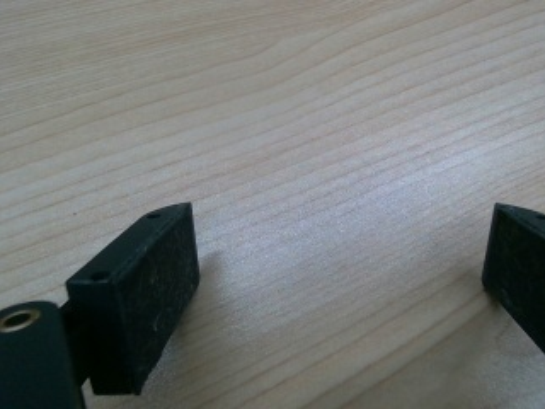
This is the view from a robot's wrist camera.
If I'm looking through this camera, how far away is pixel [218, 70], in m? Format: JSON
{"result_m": 0.144}
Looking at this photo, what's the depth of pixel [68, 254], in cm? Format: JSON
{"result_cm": 11.3}
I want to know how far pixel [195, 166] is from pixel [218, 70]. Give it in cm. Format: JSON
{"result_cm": 4.4}
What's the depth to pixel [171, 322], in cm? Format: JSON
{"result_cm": 8.1}
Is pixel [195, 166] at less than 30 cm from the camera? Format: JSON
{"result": true}
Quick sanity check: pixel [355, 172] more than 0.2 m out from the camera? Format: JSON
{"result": false}
